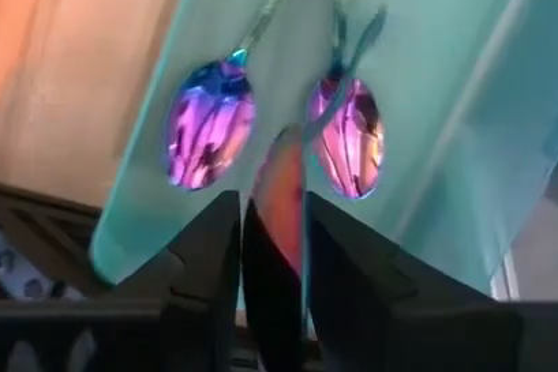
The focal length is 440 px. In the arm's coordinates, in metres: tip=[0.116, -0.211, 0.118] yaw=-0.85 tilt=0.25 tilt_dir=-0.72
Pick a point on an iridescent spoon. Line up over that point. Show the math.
Iridescent spoon: at (212, 115)
Spot straight below the gripper: (200, 110)
Error right in the image ≈ 0.005 m
Error up in the image ≈ -0.002 m
Image right, in the arm's axes = (cos(yaw), sin(yaw)) = (cos(-0.85), sin(-0.85)) = (0.660, -0.751)
Image up, in the arm's axes = (-sin(yaw), cos(yaw)) = (0.751, 0.660)
Move = error right · image right + error up · image up = 0.005 · (0.660, -0.751) + (-0.002) · (0.751, 0.660) = (0.002, -0.005) m
New position = tip + move = (0.116, -0.211) + (0.002, -0.005) = (0.118, -0.216) m
Length of the move = √(0.002² + (-0.005)²) = 0.005 m
Lined up before the move (within 0.02 m)? 0.005 < 0.02, so yes
